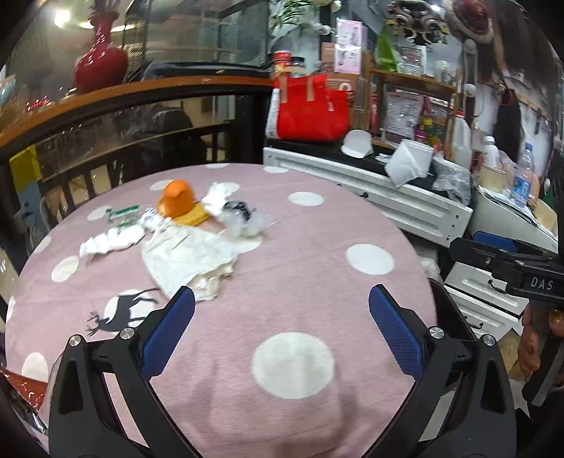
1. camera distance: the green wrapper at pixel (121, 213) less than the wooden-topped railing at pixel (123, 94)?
yes
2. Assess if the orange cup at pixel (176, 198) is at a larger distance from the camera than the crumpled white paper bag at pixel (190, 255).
yes
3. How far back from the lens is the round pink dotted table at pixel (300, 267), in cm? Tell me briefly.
The round pink dotted table at pixel (300, 267) appears at a camera distance of 27.3cm.
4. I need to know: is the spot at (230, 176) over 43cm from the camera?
yes
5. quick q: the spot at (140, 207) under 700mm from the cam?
yes
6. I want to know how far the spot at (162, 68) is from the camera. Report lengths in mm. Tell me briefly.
The spot at (162, 68) appears at a camera distance of 432mm.
